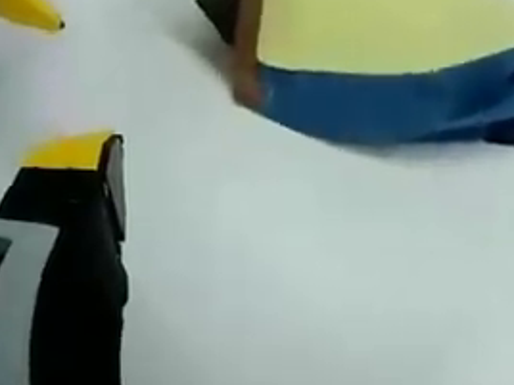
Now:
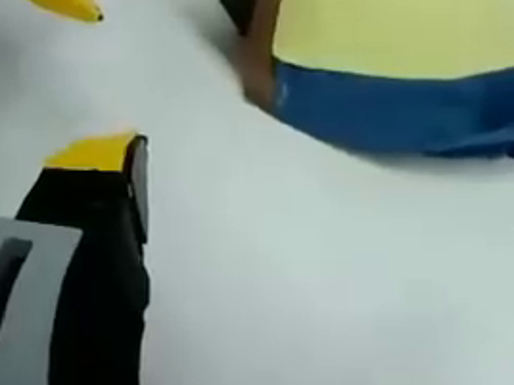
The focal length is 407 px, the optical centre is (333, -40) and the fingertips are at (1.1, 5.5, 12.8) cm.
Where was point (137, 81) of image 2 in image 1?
[126, 92]
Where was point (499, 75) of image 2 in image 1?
[470, 66]
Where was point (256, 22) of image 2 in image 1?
[240, 31]
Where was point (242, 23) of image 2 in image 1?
[227, 33]
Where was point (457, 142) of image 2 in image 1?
[433, 129]
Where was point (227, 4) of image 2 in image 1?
[212, 16]
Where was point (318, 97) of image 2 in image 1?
[303, 96]
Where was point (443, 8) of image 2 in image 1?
[416, 8]
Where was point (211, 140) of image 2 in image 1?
[202, 143]
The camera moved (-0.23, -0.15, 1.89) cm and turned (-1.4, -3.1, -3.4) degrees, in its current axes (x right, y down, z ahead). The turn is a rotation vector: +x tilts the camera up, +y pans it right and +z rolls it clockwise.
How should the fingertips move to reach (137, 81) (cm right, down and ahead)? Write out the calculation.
Same point in image 1: (126, 92)
Lens distortion: too large to triangulate
Estimated depth ≈ 22.2 cm
Right of the camera ≈ -12.1 cm
Down from the camera ≈ 7.4 cm
Offset = (right, down, depth) − fingertips = (-12.1, 7.4, 22.2) − (1.1, 5.5, 12.8) = (-13.2, 1.9, 9.4) cm
Would the fingertips close on that exact spot? no
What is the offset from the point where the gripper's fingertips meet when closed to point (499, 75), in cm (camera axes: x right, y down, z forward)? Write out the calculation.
Same point in image 1: (470, 66)
Lens distortion: too large to triangulate
Estimated depth ≈ 24.3 cm
Right of the camera ≈ 10.9 cm
Down from the camera ≈ 7.5 cm
Offset = (right, down, depth) − fingertips = (10.9, 7.5, 24.3) − (1.1, 5.5, 12.8) = (9.8, 2.0, 11.5) cm
Would the fingertips close on that exact spot? no
